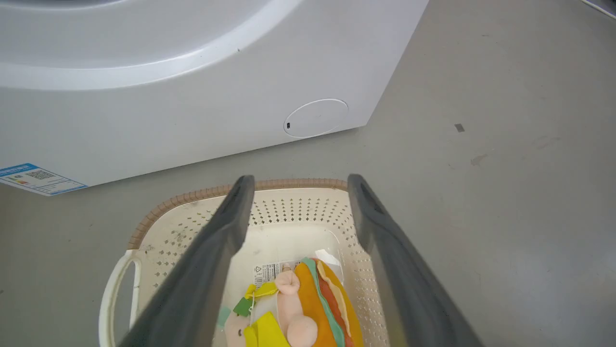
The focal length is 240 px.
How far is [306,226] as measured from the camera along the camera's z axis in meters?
0.41

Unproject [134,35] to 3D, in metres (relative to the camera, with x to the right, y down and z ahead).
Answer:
(-0.167, -0.129, 0.222)

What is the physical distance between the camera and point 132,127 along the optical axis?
305 millimetres

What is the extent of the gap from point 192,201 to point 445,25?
0.80 meters

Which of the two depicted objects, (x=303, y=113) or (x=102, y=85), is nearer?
(x=102, y=85)

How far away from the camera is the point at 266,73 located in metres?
0.28

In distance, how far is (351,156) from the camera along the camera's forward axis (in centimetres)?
48.8

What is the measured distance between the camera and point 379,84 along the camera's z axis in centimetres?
35.8

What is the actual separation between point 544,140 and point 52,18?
83.4cm

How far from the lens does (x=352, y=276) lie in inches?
14.39

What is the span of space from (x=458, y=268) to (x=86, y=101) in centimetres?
58.5

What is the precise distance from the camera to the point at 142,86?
0.824 ft

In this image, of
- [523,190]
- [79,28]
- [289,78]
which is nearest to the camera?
[79,28]

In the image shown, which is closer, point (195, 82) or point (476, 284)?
point (195, 82)

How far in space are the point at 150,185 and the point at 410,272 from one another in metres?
0.51

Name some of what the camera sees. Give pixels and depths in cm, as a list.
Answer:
- white side handle (113,285): 22.9 cm
- plush toy (314,301): 29.8 cm
- cream perforated basket (294,212): 36.9 cm

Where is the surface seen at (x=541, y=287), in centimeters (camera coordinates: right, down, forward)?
(41.1, 20.8, 39.0)

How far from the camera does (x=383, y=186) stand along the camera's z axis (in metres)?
0.47
